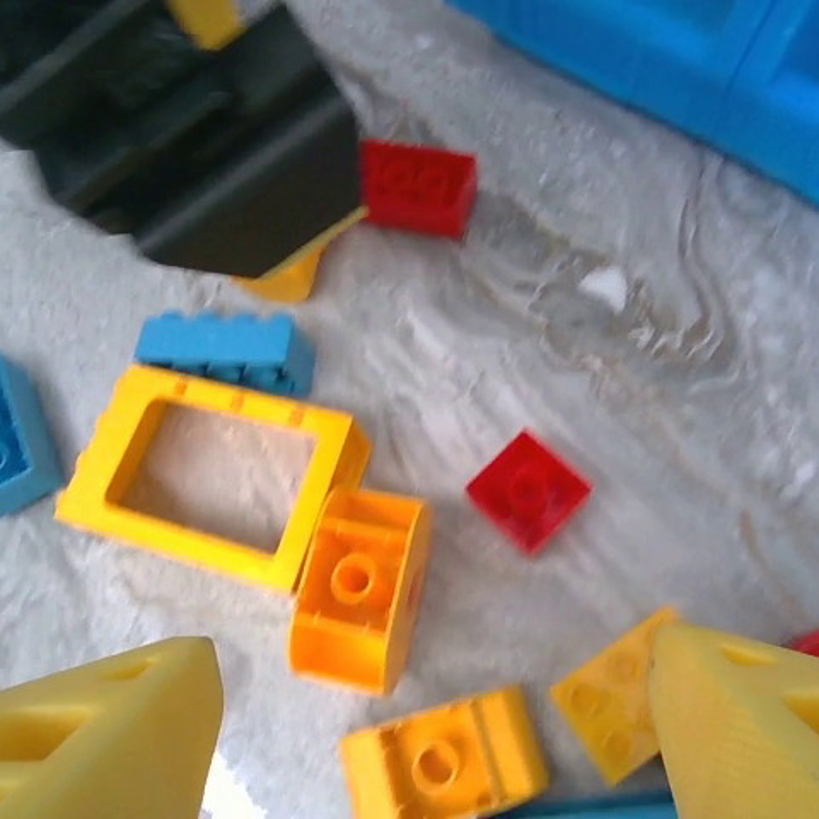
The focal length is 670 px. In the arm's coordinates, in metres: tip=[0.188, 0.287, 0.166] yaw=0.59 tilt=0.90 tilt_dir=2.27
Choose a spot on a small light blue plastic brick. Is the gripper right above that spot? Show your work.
Small light blue plastic brick: pixel (0, 447)
Spot straight below the gripper: (491, 700)
Offset right in the picture ≈ -0.190 m
Offset up in the picture ≈ 0.097 m
Picture right, in the arm's axes = (cos(yaw), sin(yaw)) = (cos(0.59), sin(0.59)) = (0.831, 0.556)
Picture up, in the arm's axes = (-sin(yaw), cos(yaw)) = (-0.556, 0.831)
Move = offset right · picture right + offset up · picture up = -0.190 · (0.831, 0.556) + 0.097 · (-0.556, 0.831) = (-0.212, -0.025) m
Goal = tip + move = (0.188, 0.287) + (-0.212, -0.025) = (-0.024, 0.262) m
Distance to move = √((-0.212)² + (-0.025)²) = 0.213 m
Lined up (within 0.02 m)? 0.213 ≥ 0.02, so no
